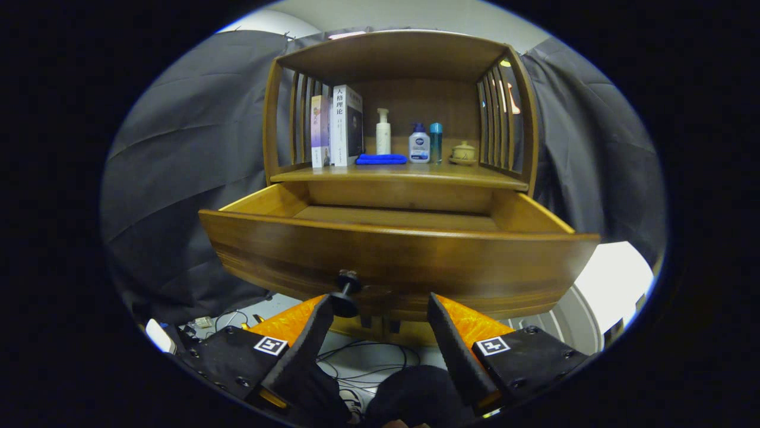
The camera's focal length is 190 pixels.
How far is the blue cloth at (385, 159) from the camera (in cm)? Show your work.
Real size ≈ 13.9 cm
Edge pixels: (356, 159), (407, 159)
Apparent size = 407 - 356 = 51 px
Distance = focal length * real size / apparent size = 190 * 13.9 / 51 = 51.8 cm
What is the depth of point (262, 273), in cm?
20.1
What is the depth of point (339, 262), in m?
0.159
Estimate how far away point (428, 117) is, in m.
0.558
